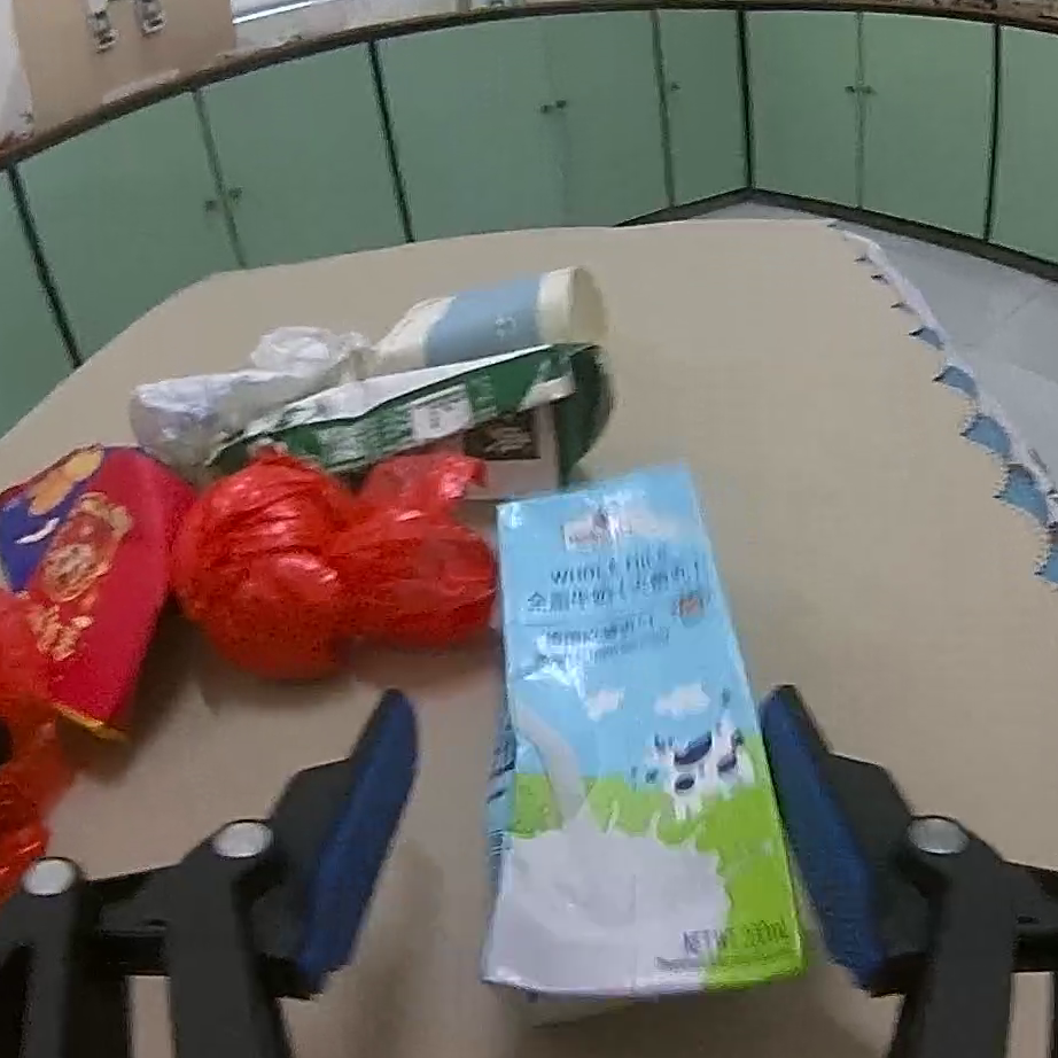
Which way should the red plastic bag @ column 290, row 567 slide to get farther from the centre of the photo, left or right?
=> left
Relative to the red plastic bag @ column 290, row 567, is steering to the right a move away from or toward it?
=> away from
